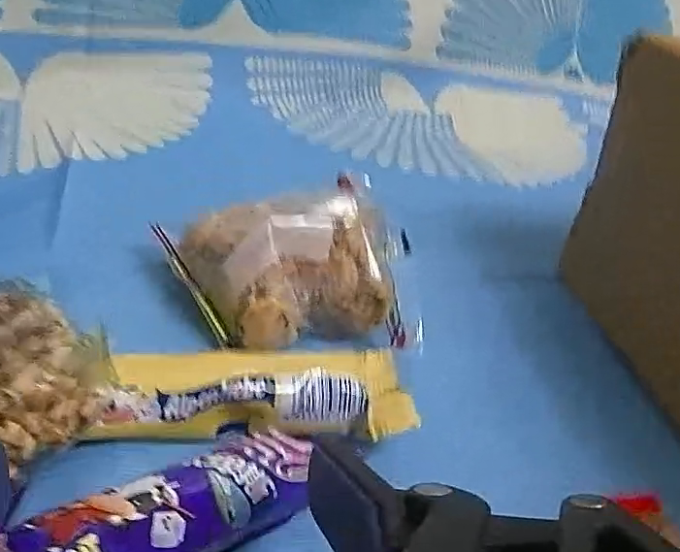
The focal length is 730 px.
- Of point <56, 386> and point <370, 433>, is the latter farther from the camera?
- yes
- Can you tell how far the purple snack pack near <143, 534> is from the camera (m)?
- 0.152 meters
- which is nearer, point <435, 330> or the yellow bar near <250, 397>
- the yellow bar near <250, 397>
